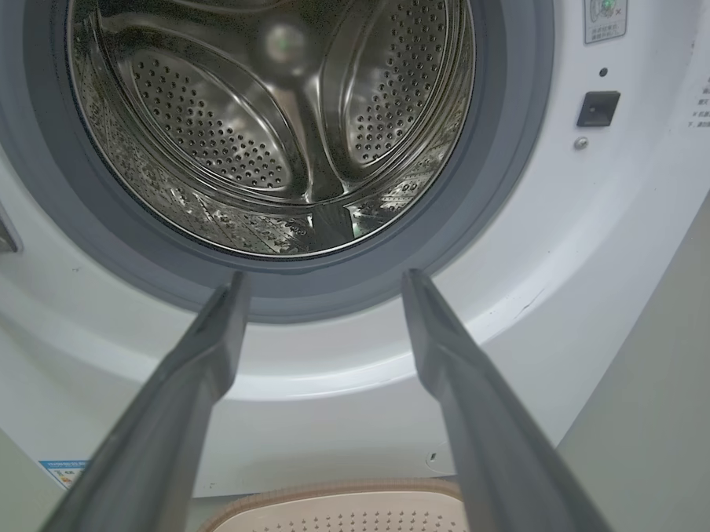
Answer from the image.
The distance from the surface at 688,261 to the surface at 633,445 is 58.3 cm.
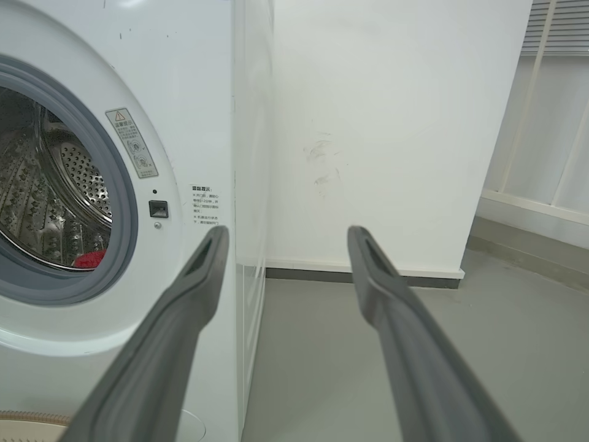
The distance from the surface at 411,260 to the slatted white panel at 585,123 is 98.8 cm.
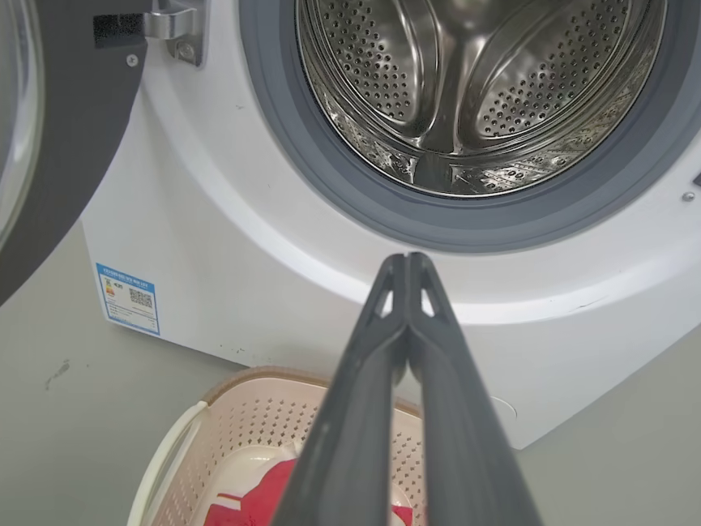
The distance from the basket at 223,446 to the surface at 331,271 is 23.0 cm.
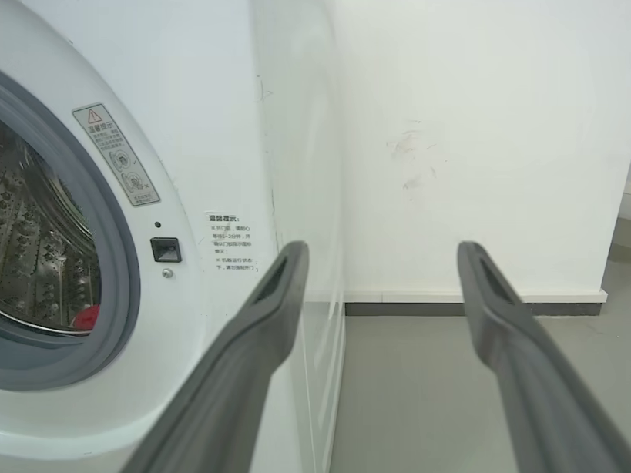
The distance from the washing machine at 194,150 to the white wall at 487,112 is 73.3 cm.
